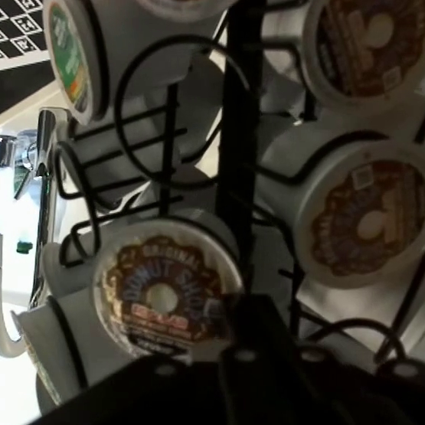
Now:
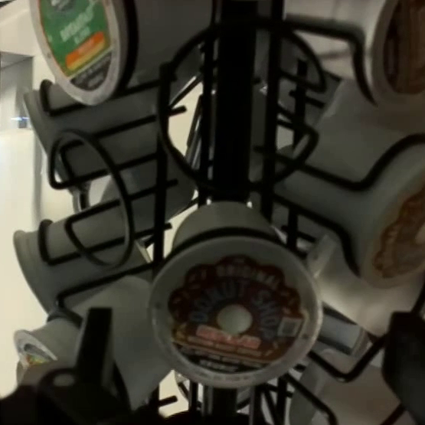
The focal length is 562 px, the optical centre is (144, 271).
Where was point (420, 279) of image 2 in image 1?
[404, 285]
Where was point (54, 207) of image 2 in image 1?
hidden
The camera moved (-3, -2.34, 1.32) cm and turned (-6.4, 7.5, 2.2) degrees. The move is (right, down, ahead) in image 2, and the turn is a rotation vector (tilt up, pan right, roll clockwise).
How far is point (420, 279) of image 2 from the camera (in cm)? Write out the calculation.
Same point in image 1: (404, 285)
Lens distortion: small
Without the rotation = (404, 285) rotated by (6.4, -7.5, -2.2) degrees = (319, 215)
Parallax in x = 319 - 420 = -101 px
Pixels from centre = 319 - 144 = 175 px
Depth = (focal length × move right - pixels from centre × move ahead) / parallax = (562 × (-3) - 175 × 1.32) / (-101) = (-1686 - 231) / (-101) = -1917 / (-101) = 19.0 cm
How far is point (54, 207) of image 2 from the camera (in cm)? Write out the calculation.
Same point in image 1: hidden, so can't triangulate
Depth ≈ 86.8 cm
